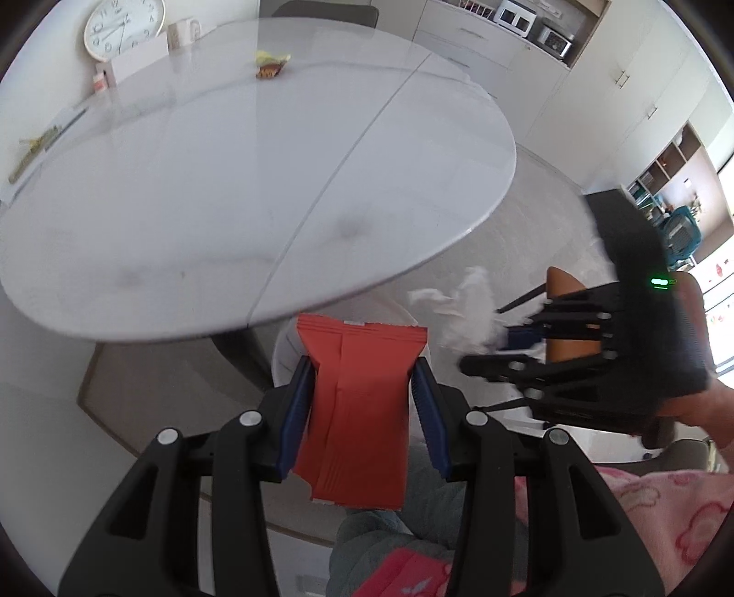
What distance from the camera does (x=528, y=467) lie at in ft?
0.193

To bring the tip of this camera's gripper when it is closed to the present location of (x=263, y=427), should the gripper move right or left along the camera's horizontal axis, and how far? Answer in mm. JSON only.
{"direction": "left", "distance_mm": 27}

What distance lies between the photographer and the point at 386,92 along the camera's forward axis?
38.5 cm

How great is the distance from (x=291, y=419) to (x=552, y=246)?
6.133 ft

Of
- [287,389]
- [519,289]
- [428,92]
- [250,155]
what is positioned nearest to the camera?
[287,389]

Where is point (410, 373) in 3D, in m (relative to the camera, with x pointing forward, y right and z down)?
(0.108, 0.020, 0.029)

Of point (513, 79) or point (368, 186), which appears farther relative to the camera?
point (513, 79)

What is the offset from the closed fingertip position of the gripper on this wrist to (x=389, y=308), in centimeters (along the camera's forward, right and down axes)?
(35.0, 4.9, -1.8)

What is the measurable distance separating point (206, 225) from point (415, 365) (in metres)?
0.211

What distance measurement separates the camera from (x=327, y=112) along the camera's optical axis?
32.0 cm

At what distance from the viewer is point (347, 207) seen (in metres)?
0.252

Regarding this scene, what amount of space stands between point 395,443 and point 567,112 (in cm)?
256.4

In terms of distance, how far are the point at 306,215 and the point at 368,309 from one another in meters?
0.270

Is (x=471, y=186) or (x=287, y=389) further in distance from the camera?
(x=471, y=186)

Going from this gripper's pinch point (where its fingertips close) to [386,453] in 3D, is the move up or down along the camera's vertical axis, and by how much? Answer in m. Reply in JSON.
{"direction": "down", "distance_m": 0.021}

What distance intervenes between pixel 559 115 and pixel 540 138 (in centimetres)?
29.8

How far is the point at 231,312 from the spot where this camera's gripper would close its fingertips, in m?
0.115

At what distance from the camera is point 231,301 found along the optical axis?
0.638 feet

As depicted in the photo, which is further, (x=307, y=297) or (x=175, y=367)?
(x=175, y=367)

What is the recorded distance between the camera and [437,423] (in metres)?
0.076

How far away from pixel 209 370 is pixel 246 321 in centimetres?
77.9

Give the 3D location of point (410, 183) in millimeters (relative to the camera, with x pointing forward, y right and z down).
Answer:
(285, 53, -124)

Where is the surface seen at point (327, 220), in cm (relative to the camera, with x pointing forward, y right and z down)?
(24.2, -2.9, -6.9)

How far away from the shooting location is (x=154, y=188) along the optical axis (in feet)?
0.723

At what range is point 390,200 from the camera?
267 mm

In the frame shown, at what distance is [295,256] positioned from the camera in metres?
0.220

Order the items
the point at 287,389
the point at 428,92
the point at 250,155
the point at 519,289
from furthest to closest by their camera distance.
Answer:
the point at 519,289 → the point at 428,92 → the point at 250,155 → the point at 287,389
